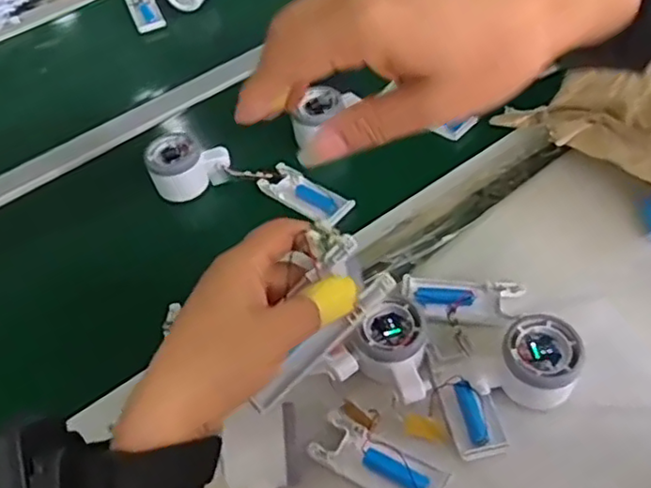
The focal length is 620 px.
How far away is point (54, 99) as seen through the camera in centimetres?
87.3

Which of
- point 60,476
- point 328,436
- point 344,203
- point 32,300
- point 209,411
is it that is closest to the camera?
point 60,476

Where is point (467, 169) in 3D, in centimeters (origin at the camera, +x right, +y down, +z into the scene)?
(14.6, -7.7, 64.3)

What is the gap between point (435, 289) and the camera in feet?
1.775

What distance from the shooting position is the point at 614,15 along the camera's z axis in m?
0.230

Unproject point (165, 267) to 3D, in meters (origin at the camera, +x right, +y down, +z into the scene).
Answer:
(-0.221, 0.033, 0.861)

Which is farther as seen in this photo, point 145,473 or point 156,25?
point 156,25

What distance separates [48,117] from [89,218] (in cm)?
16.2

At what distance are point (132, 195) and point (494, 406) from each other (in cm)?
56.8

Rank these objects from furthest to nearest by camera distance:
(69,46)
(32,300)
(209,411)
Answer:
(69,46), (32,300), (209,411)

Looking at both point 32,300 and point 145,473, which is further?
point 32,300

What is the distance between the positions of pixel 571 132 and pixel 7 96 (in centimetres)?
70.7

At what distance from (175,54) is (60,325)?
0.433m

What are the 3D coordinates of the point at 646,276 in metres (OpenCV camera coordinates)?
(0.298, 0.030, 0.578)

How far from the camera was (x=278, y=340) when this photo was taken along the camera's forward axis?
0.304 meters

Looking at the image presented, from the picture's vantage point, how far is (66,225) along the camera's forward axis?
0.818 metres

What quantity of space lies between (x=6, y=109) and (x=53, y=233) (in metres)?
0.181

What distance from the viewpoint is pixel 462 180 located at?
0.642 metres

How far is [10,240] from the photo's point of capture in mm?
785

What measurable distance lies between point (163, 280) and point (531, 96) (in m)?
0.537

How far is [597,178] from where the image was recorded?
60.6 cm

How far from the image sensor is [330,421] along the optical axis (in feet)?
1.588
